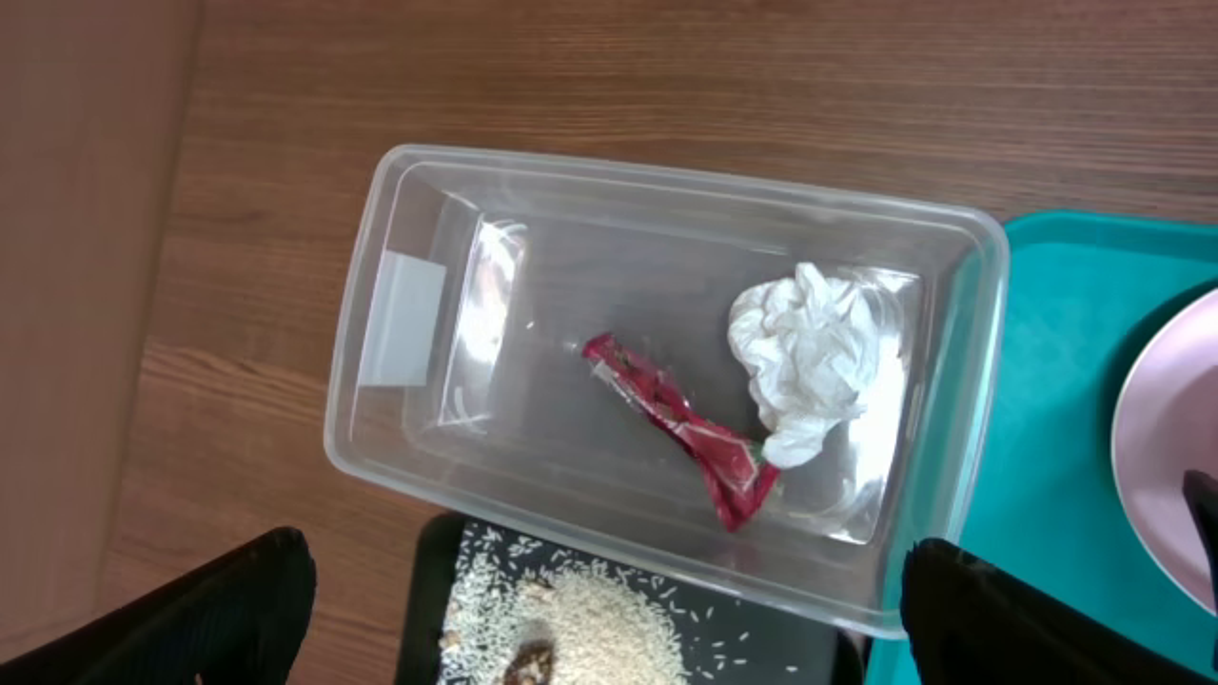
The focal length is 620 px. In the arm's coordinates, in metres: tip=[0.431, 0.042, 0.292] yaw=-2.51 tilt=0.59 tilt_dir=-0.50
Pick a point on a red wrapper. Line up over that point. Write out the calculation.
Red wrapper: at (737, 474)
Going straight down, the gripper lands at: (737, 436)
Gap right in the picture ~ -0.001 m
Gap up in the picture ~ -0.022 m
Picture right, in the arm's axes = (cos(yaw), sin(yaw)) = (cos(-2.51), sin(-2.51)) = (-0.807, -0.590)
Picture up, in the arm's axes = (-sin(yaw), cos(yaw)) = (0.590, -0.807)
Move = gap right * picture right + gap up * picture up = -0.001 * (-0.807, -0.590) + (-0.022) * (0.590, -0.807) = (-0.012, 0.018) m
New position = tip + move = (0.431, 0.042) + (-0.012, 0.018) = (0.419, 0.060) m
Distance to move = sqrt((-0.012)**2 + 0.018**2) = 0.022 m
Already lined up (within 0.02 m)? 0.022 >= 0.02, so no
